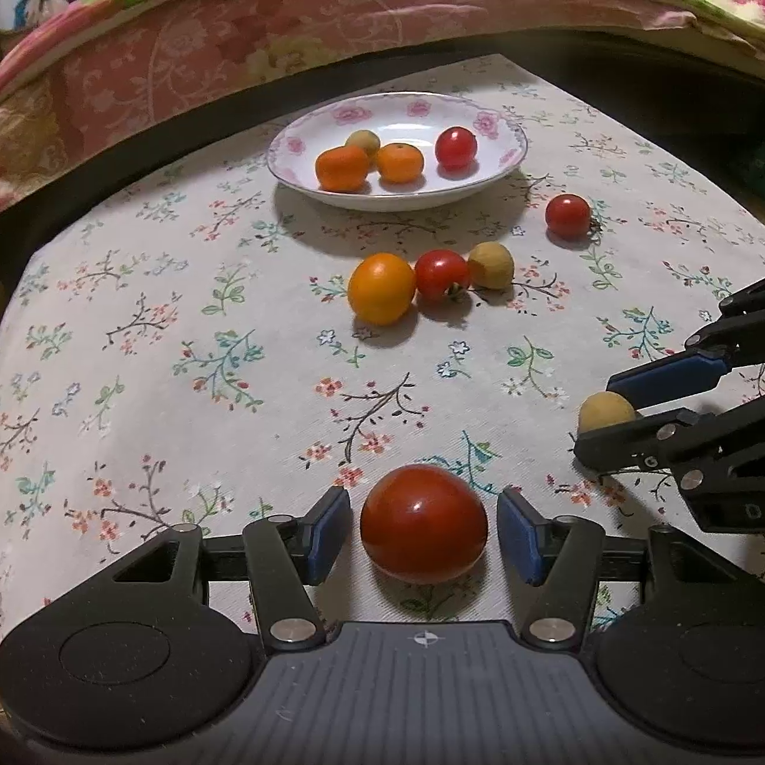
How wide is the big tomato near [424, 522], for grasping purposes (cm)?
4.0 centimeters
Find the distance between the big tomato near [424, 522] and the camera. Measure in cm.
12.4 centimeters
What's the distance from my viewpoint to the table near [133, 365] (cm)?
20.1 centimeters
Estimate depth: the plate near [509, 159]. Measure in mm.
266 millimeters
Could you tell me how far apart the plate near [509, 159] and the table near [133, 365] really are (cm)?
26.8 centimeters
